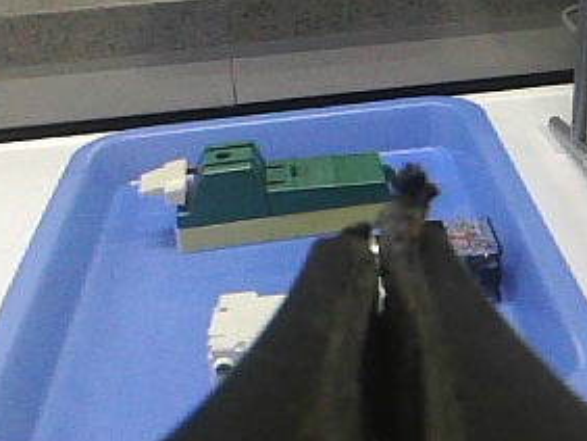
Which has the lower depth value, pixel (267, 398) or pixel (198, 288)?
pixel (267, 398)
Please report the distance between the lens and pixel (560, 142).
659 mm
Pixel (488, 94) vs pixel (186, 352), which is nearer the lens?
pixel (186, 352)
